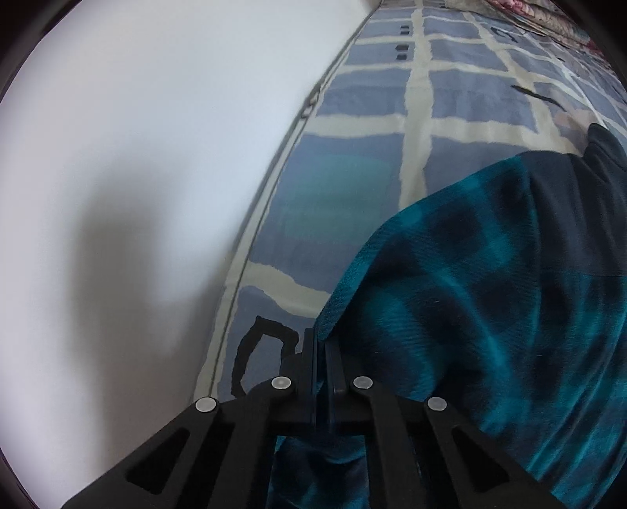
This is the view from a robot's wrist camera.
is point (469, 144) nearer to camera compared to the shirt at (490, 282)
No

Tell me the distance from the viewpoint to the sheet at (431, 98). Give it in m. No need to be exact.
0.18 m, roughly.

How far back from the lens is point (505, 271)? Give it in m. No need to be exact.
I'd estimate 0.12 m.

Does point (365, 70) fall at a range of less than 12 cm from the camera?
No

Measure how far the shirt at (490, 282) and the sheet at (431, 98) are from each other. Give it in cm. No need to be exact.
Estimated: 20 cm.

